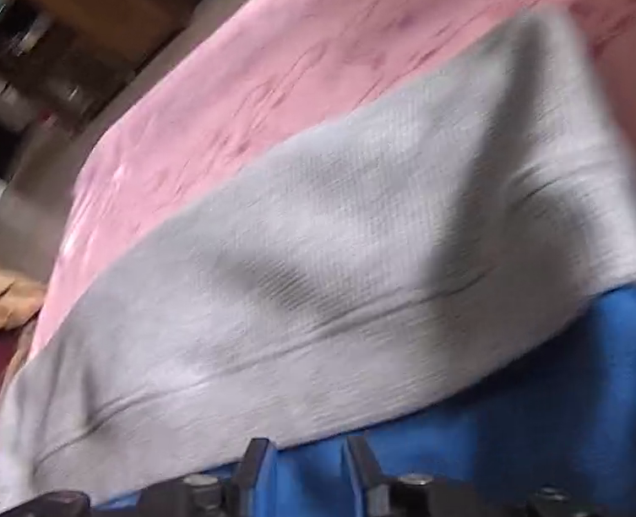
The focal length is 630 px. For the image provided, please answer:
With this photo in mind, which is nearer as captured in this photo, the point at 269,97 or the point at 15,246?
the point at 269,97

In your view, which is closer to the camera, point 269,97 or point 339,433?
point 339,433

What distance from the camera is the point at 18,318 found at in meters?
0.583

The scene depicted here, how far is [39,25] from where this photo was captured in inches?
88.18

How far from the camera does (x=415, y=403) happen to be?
0.198 meters

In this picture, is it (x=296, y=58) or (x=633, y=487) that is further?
(x=296, y=58)

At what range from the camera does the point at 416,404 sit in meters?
0.197

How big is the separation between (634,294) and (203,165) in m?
0.375

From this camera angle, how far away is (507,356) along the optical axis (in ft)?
0.585

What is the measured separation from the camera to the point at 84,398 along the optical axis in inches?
12.41

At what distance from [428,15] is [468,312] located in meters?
0.228

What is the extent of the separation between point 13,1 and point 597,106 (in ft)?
8.347

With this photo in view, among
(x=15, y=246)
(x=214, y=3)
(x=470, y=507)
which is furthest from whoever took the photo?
(x=15, y=246)

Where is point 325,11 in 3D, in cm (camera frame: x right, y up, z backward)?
(0.6, 19.4, -46.5)

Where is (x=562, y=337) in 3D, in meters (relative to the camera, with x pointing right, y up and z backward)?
(0.068, -0.021, -0.164)

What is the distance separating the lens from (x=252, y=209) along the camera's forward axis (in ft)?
0.939

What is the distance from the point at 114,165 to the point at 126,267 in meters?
0.346

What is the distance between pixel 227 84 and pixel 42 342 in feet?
0.950

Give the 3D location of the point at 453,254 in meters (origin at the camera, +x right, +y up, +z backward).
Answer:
(0.047, 0.002, -0.214)

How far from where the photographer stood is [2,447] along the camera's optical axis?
40.2cm

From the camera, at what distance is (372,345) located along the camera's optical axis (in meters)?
0.219

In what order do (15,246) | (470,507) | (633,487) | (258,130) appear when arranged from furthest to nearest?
(15,246) → (258,130) → (633,487) → (470,507)

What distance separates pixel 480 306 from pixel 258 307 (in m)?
0.101
